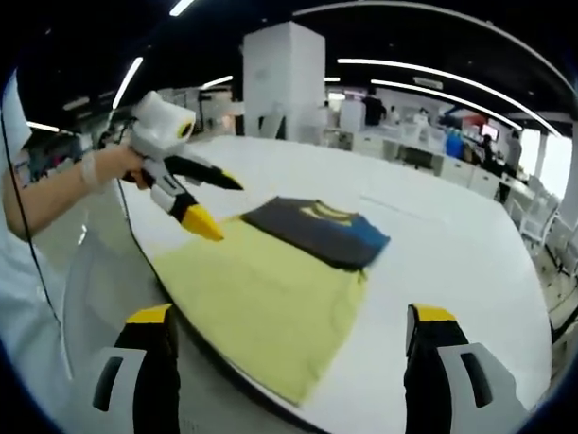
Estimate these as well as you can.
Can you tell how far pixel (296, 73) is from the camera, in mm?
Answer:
about 2460 mm
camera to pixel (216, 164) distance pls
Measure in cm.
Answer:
about 92.7 cm
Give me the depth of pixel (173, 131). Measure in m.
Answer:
about 0.194 m
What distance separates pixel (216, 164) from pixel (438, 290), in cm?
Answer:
about 99.3 cm
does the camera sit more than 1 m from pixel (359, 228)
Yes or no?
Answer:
no
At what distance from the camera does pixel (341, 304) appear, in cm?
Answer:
about 27.8 cm
